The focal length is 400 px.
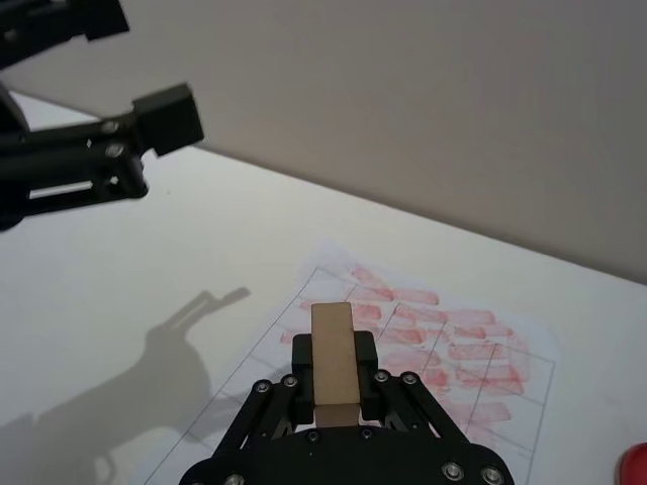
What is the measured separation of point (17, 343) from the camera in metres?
0.32

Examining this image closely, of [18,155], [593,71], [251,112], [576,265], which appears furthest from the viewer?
[251,112]

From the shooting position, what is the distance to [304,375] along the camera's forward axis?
15.5cm

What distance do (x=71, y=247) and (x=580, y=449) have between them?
45.1 centimetres

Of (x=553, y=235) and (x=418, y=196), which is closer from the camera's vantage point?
(x=553, y=235)

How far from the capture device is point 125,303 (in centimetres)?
34.0

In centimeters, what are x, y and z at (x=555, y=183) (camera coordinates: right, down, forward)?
(18.8, -4.8, 31.9)

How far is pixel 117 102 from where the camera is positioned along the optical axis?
0.54 m

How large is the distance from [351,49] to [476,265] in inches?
8.49

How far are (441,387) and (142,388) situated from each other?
21.3 cm

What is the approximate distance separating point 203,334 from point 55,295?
150 millimetres

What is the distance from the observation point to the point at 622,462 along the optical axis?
0.790 ft

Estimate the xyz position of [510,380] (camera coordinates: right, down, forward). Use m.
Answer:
(0.132, 0.097, 0.278)

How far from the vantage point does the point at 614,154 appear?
0.28 meters

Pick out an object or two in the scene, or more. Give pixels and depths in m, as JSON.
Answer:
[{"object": "gridded paper", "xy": [455, 354], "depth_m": 0.293}, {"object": "stamp", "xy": [334, 354], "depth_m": 0.162}]

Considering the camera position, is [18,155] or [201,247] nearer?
[18,155]

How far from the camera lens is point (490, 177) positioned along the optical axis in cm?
34.4

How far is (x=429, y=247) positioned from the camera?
1.207ft
